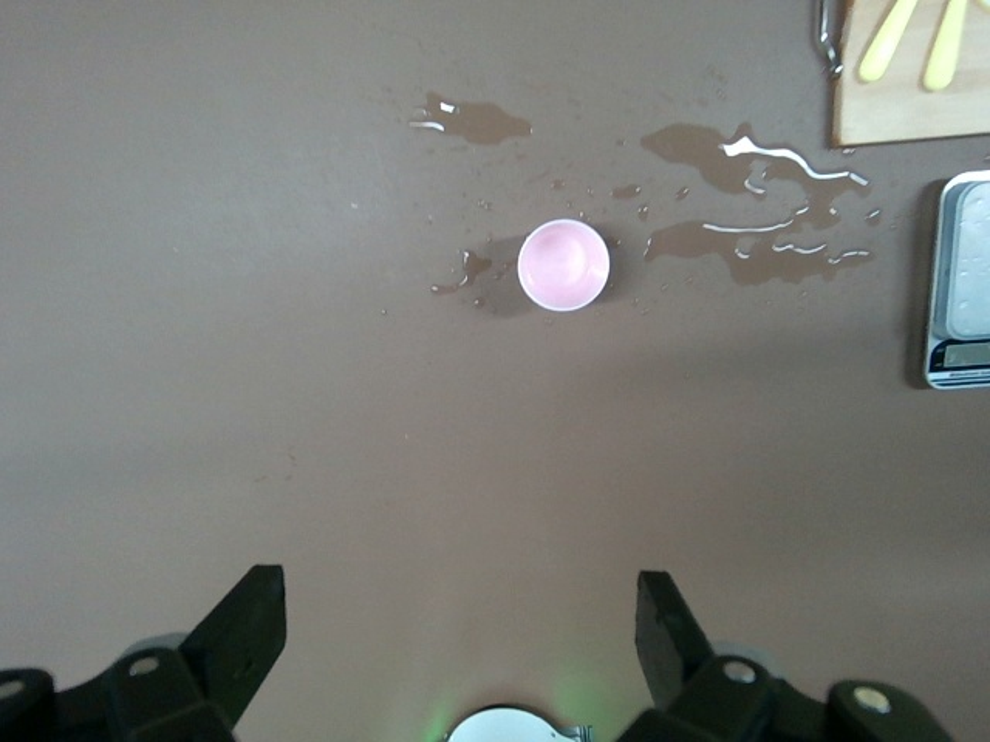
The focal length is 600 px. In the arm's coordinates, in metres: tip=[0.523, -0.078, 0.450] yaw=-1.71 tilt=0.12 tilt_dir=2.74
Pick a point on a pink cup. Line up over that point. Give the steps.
Pink cup: pixel (565, 255)
Where the gripper would land: (504, 345)
Error right in the image ~ 0.060 m
Error up in the image ~ 0.089 m
Image right, in the arm's axes = (cos(yaw), sin(yaw)) = (cos(-1.71), sin(-1.71)) = (-0.139, -0.990)
Image up, in the arm's axes = (-sin(yaw), cos(yaw)) = (0.990, -0.139)
Move = error right * image right + error up * image up = 0.060 * (-0.139, -0.990) + 0.089 * (0.990, -0.139) = (0.080, -0.072) m
Target = tip + move = (0.523, -0.078) + (0.080, -0.072) = (0.603, -0.150) m
Length of the move = sqrt(0.080**2 + (-0.072)**2) = 0.108 m
Lined up already (within 0.02 m)? 0.108 >= 0.02, so no
